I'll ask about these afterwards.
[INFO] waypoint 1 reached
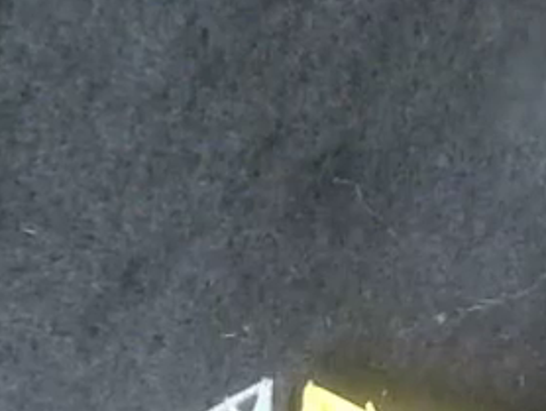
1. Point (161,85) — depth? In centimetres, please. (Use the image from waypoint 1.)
15.6
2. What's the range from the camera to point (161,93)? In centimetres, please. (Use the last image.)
15.6
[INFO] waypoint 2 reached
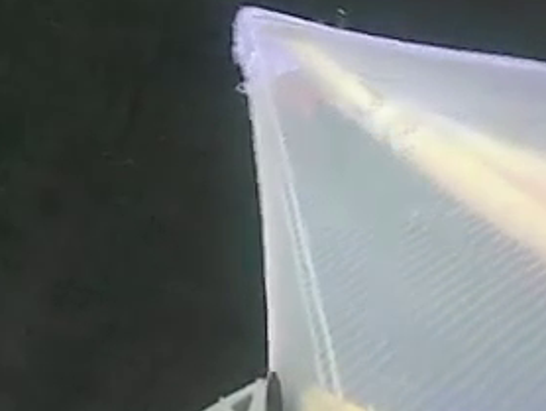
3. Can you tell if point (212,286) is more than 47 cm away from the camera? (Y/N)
N
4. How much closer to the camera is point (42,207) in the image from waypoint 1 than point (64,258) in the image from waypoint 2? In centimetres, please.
11.8
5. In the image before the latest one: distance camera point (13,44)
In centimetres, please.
16.3
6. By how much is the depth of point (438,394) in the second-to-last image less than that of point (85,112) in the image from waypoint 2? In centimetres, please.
13.7
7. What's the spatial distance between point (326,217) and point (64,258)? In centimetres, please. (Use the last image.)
10.5
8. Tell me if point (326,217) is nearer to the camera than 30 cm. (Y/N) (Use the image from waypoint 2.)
Y
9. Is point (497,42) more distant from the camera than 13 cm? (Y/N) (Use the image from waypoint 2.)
Y
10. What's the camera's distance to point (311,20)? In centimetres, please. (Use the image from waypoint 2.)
28.4
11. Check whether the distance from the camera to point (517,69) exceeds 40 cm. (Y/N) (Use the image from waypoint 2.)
N
